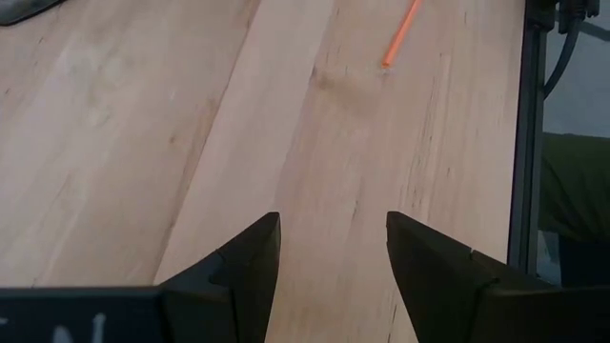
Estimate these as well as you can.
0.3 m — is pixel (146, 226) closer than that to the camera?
Yes
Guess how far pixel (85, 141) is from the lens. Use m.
~0.163 m
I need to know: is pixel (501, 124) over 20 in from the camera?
No
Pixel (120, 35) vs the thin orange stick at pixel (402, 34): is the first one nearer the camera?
Yes
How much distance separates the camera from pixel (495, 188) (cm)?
~20.6 cm
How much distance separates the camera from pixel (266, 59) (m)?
~0.195 m
